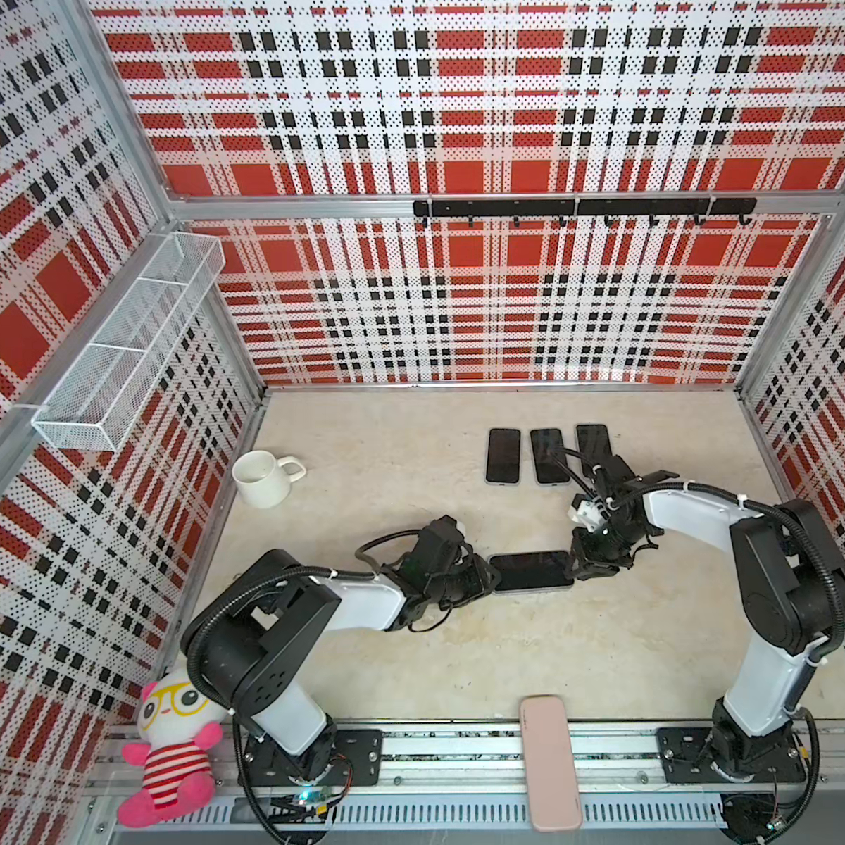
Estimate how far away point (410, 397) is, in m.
1.228
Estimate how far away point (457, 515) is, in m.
1.015
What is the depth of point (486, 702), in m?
0.800
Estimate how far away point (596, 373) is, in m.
1.274
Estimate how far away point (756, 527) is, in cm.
51.6
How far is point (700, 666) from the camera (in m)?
0.845
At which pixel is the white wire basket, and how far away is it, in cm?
(93, 401), 69.7 cm
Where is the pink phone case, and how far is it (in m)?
(553, 800), 0.689 m
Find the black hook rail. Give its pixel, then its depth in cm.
(698, 208), 89.8 cm
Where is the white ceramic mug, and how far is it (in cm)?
(262, 479), 97.4 cm
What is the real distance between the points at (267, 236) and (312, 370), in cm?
35.1
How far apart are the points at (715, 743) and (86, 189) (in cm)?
116.8
